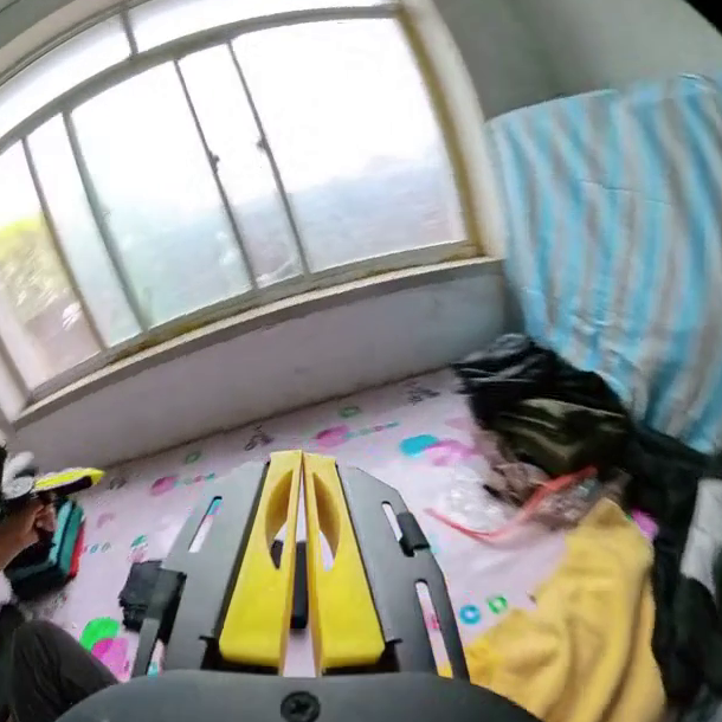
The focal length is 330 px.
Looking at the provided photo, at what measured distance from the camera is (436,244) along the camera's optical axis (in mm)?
1730

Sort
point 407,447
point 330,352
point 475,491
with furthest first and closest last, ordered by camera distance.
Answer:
point 330,352 > point 407,447 > point 475,491

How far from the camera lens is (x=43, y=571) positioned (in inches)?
26.40

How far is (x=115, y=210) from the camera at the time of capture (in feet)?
4.30

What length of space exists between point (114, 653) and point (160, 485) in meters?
0.76

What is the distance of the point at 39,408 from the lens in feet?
3.85

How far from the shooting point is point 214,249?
1503mm

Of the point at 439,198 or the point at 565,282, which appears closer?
the point at 565,282

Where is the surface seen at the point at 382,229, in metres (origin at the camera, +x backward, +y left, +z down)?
(-1.668, -0.124, -0.669)

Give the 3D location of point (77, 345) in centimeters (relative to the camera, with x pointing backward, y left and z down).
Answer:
(-141.5, 152.5, -19.1)

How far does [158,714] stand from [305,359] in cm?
153.5

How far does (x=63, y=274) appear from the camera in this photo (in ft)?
4.30

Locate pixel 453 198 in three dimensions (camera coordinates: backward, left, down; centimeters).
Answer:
(-171.4, -51.0, -88.3)

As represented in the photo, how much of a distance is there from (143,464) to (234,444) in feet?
1.72

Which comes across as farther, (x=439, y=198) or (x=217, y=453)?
(x=439, y=198)

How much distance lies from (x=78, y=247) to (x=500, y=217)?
2039 mm

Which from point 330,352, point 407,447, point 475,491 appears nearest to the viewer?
point 475,491

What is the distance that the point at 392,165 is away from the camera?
1.59m

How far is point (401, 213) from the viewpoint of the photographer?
65.85 inches

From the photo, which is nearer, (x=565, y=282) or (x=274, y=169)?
(x=565, y=282)

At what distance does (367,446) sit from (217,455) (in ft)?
2.23

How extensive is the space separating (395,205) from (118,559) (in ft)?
6.48

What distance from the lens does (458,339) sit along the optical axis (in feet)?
5.67
